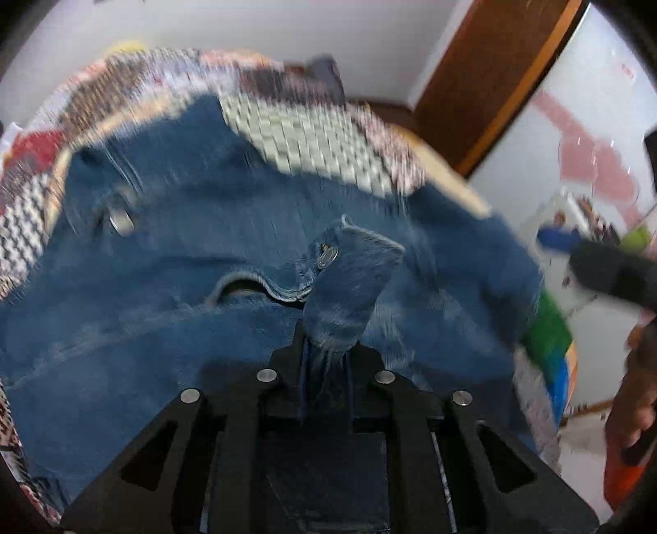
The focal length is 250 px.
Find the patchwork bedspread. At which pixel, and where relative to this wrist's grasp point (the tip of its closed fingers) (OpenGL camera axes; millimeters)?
(329, 140), offset (1, 202, -184)

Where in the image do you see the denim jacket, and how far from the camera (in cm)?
[173, 255], 16.4 cm

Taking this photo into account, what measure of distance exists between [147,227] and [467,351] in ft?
0.922

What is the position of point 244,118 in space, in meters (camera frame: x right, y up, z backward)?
(-0.108, 0.186, -0.274)

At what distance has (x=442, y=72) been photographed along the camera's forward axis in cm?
138.9

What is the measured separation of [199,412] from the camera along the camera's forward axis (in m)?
0.054

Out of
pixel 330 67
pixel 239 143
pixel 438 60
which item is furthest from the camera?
pixel 438 60

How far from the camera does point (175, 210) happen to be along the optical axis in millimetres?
173

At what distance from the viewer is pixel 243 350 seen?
143mm

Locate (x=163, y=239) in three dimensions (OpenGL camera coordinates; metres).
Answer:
(-0.126, 0.019, -0.164)

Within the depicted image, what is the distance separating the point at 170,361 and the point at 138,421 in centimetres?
5.3

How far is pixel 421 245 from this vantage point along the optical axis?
0.783 ft

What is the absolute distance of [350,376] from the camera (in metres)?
0.077

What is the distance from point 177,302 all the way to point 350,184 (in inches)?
7.84

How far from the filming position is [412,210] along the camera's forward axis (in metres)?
0.259

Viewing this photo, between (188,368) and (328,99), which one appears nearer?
(188,368)

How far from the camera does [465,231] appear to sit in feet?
0.754

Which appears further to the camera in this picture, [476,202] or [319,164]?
[476,202]

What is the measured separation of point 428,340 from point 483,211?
24.4cm
